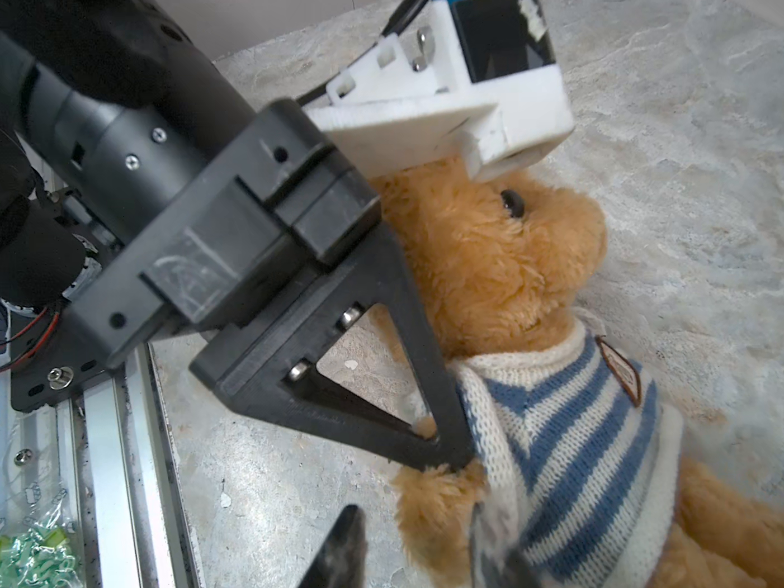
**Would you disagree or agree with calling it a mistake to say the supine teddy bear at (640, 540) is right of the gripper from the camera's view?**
Disagree

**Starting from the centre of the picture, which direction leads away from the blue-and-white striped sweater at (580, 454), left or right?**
Left

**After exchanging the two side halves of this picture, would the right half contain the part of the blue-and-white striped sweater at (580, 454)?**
No

